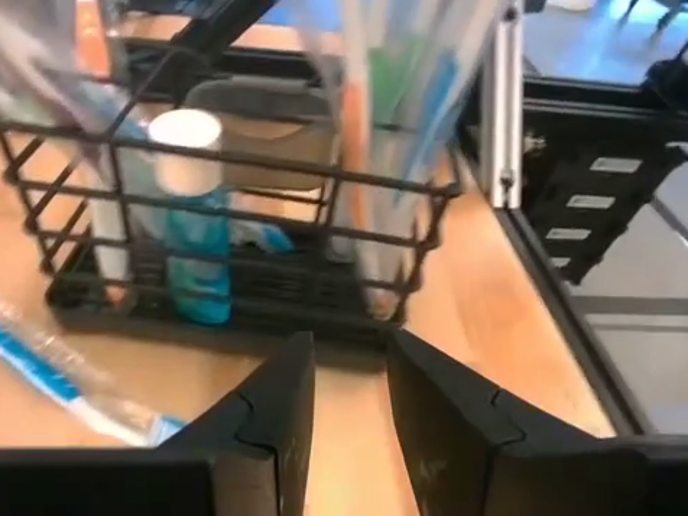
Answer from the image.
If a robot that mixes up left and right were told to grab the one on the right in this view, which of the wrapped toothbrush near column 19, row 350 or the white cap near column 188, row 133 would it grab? The wrapped toothbrush
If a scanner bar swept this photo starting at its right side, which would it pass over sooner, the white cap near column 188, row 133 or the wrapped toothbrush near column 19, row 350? The white cap
